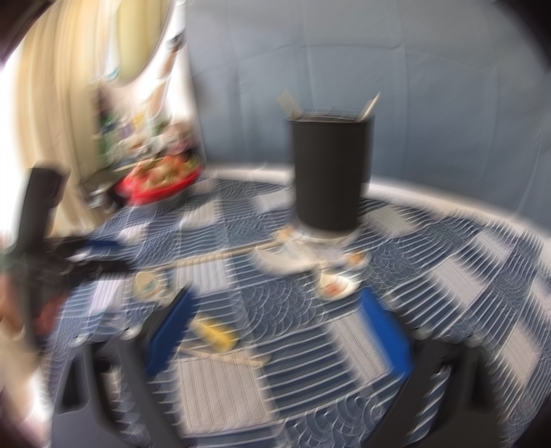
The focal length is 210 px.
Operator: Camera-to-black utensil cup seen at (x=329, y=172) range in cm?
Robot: 22.7 cm.
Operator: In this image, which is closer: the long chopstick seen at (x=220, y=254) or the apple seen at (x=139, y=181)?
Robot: The long chopstick.
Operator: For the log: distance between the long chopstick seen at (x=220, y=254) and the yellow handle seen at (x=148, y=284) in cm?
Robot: 10.6 cm.
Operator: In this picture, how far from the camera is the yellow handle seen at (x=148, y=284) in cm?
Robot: 22.7 cm.
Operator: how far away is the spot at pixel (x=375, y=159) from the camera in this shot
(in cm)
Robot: 39.3 cm.
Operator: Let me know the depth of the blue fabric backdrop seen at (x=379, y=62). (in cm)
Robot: 27.3 cm.
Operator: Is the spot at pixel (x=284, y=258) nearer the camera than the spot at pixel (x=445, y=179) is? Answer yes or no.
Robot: Yes.
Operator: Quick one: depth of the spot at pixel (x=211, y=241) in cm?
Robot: 30.2 cm.
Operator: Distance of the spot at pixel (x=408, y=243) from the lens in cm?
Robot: 25.6 cm.
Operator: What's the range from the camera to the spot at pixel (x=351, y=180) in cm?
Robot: 23.3 cm.
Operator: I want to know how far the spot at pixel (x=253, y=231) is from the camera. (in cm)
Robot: 31.4 cm.
